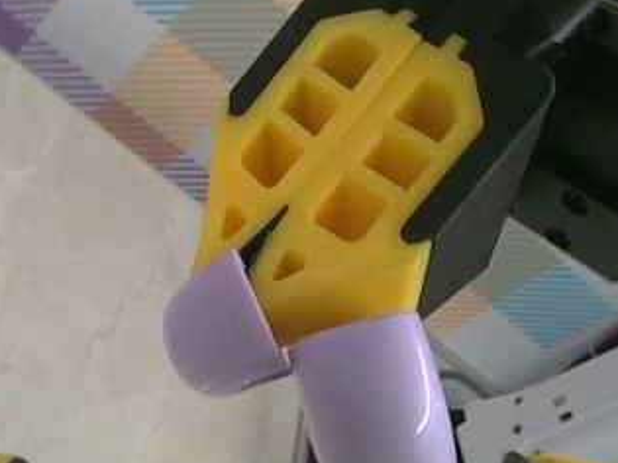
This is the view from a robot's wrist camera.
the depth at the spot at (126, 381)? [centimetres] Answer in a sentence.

The spot at (126, 381) has a depth from the camera of 51.5 centimetres.

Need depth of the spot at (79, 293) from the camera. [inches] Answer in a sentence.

The distance between the lens and the spot at (79, 293) is 20.8 inches.

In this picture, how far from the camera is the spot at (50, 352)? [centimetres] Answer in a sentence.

The estimated depth of the spot at (50, 352) from the camera is 48.3 centimetres.

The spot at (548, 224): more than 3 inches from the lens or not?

yes

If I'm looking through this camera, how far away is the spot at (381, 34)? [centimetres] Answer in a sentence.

The camera sees the spot at (381, 34) at a depth of 14.5 centimetres.

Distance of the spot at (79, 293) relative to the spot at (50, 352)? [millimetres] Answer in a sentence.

A string stretched from the spot at (50, 352) to the spot at (79, 293) would measure 58 millimetres.

